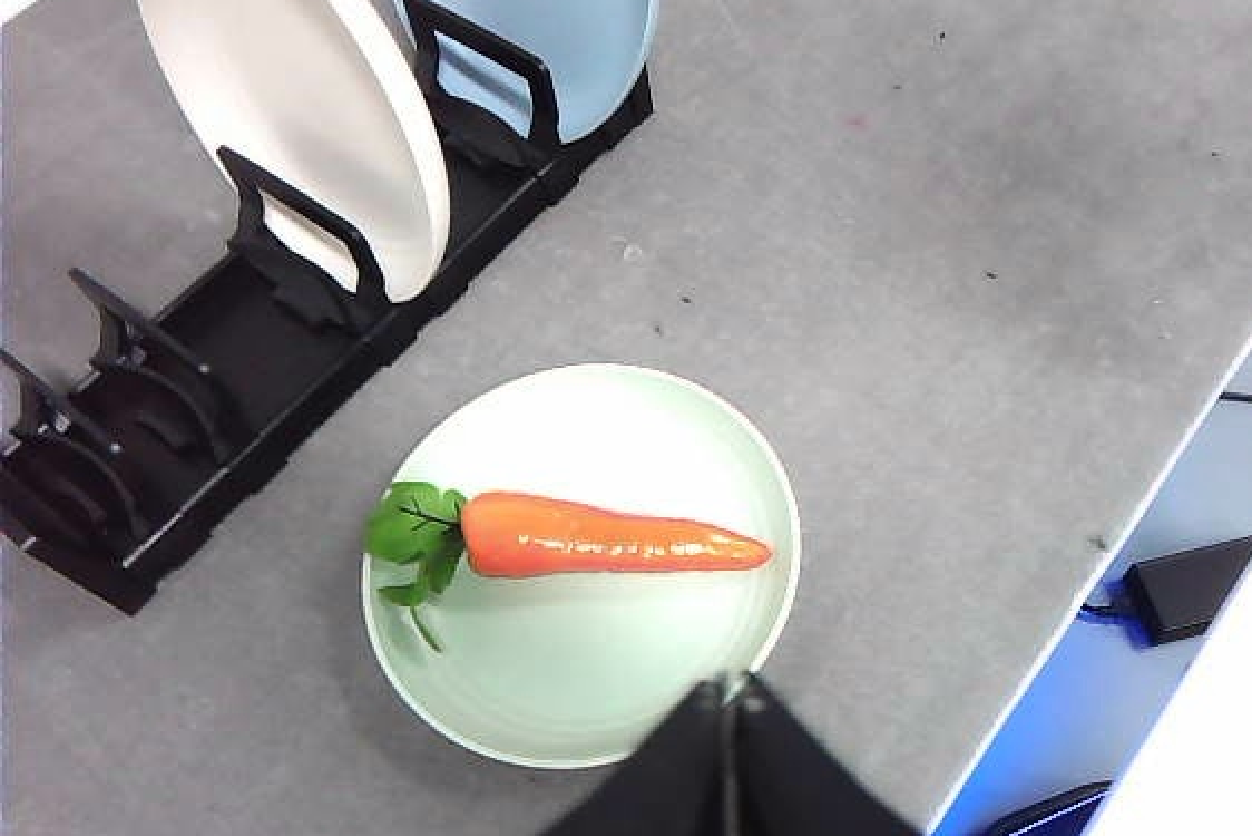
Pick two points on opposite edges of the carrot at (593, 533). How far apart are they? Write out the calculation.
Real size ≈ 12.8 cm
Edges: (462, 533), (738, 533)
Size in pixels = 738 - 462 = 276 px
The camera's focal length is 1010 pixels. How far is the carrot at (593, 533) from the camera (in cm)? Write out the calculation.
Distance from the camera = focal length * real size / size in pixels = 1010 * 12.8 / 276 = 46.8 cm
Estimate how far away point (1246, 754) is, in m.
0.370
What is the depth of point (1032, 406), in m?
0.510
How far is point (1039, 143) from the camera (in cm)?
58.7
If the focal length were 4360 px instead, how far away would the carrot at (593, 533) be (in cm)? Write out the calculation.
Distance from the camera = focal length * real size / size in pixels = 4360 * 12.8 / 276 = 202.2 cm
